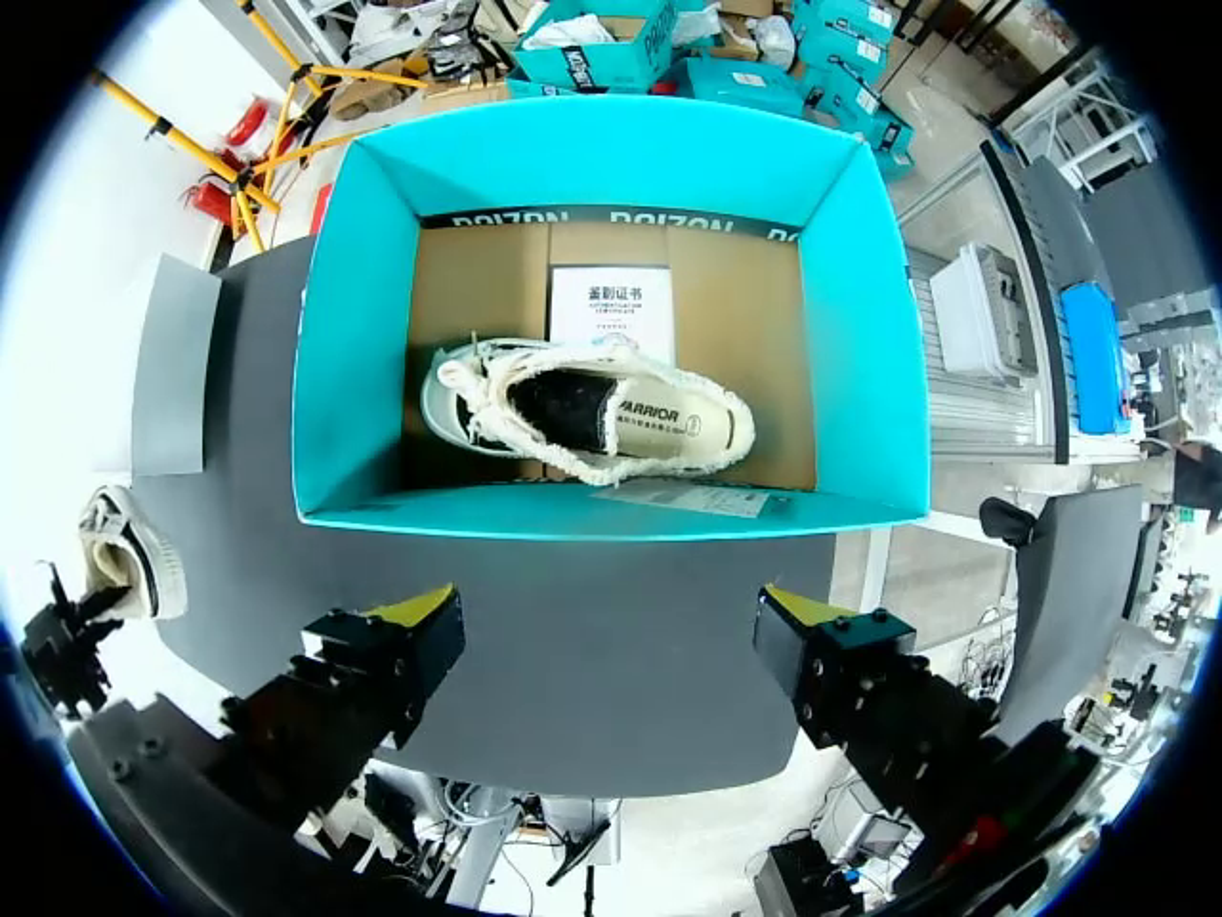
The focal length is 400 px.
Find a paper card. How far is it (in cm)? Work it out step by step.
Position in the image: (611, 304)
Endpoints: (548, 315), (673, 315)
Span in the image = 673 − 548 = 125 px
Physical span ≈ 11.2 cm
Distance from the camera = focal length × physical span ÷ span in the image = 400 × 11.2 ÷ 125 = 35.8 cm
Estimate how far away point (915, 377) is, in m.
0.203
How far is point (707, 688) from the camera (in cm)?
35.3
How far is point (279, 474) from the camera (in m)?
0.346
